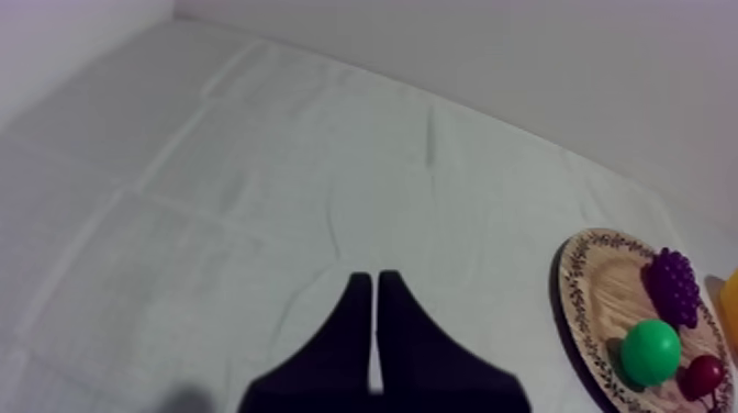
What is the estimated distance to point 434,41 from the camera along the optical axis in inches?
24.33

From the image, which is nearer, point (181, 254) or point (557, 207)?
point (181, 254)

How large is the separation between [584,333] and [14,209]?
0.57m

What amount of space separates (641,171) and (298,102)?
2.024 ft

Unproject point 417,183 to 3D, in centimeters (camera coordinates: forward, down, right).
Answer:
(48.2, -3.0, 5.6)

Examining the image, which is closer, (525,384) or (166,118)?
(525,384)

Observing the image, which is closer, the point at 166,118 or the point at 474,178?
the point at 166,118

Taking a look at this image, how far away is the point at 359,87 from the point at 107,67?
377 millimetres

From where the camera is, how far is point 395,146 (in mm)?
524

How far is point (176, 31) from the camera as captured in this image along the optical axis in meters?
0.61

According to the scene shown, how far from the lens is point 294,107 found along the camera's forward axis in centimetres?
52.8

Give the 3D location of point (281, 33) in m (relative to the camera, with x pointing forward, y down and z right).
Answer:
(0.649, -0.291, -0.144)

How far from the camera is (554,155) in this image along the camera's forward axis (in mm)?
641

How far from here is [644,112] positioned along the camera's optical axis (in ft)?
1.97

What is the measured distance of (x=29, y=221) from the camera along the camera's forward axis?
1.000 ft

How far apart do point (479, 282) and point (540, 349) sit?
90 mm

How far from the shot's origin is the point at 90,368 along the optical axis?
0.24 m

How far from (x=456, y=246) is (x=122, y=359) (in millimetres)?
323

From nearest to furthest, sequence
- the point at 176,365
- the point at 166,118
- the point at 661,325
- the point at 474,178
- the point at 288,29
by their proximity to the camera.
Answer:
the point at 176,365
the point at 661,325
the point at 166,118
the point at 474,178
the point at 288,29

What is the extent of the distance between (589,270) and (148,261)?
0.45m

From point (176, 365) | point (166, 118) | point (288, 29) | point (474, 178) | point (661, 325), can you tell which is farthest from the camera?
point (288, 29)

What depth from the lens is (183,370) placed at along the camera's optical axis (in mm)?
264

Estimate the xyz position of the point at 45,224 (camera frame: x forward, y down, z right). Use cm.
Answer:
(30.9, 1.4, -29.9)
